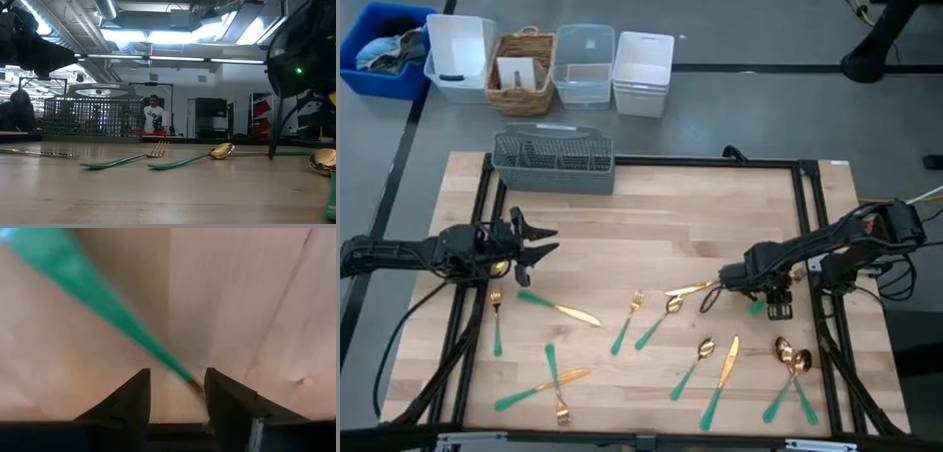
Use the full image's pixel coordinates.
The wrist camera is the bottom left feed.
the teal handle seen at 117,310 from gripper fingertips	0.052 metres
